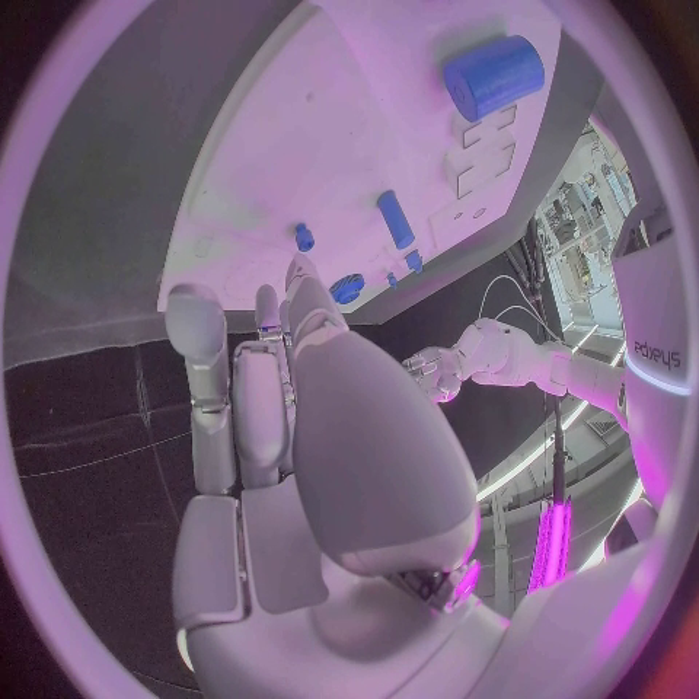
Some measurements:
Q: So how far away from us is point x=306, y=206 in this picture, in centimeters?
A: 13.2 centimetres
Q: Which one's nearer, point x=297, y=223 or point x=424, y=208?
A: point x=297, y=223
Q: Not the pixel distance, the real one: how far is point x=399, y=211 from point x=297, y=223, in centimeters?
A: 8.1 centimetres
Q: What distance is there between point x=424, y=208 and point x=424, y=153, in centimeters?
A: 7.4 centimetres
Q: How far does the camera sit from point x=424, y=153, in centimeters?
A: 12.2 centimetres
